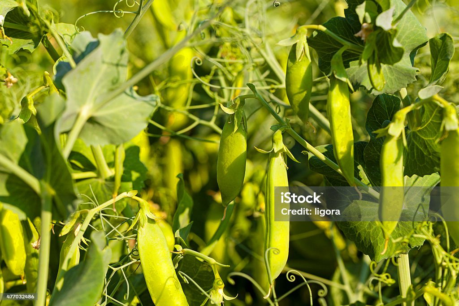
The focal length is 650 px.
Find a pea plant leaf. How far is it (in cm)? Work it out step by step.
Position in the image: (94, 90)
Edge pixels: (86, 33), (112, 143)
Apparent span = √((112 - 86)² + (143 - 33)²) = 113 px
Actual span ≈ 4.9 cm
Distance from the camera = focal length · actual span / apparent span = 650 · 4.9 / 113 = 28.2 cm
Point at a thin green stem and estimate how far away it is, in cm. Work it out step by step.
Position in the image: (82, 233)
Edge pixels: (54, 289), (132, 191)
Apparent span = √((132 - 54)² + (289 - 191)²) = 125 px
Actual span ≈ 5.8 cm
Distance from the camera = focal length · actual span / apparent span = 650 · 5.8 / 125 = 30.2 cm
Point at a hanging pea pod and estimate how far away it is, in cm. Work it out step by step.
Position in the image: (274, 226)
Edge pixels: (271, 284), (278, 130)
Apparent span = √((278 - 271)² + (284 - 130)²) = 154 px
Actual span ≈ 8.0 cm
Distance from the camera = focal length · actual span / apparent span = 650 · 8.0 / 154 = 33.8 cm
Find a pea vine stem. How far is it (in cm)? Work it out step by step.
Position in the image: (308, 145)
Edge pixels: (247, 84), (378, 198)
Apparent span = √((378 - 247)² + (198 - 84)²) = 174 px
Actual span ≈ 9.3 cm
Distance from the camera = focal length · actual span / apparent span = 650 · 9.3 / 174 = 34.7 cm
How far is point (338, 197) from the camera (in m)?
0.388
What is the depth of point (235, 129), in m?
0.343
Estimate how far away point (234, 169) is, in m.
0.345
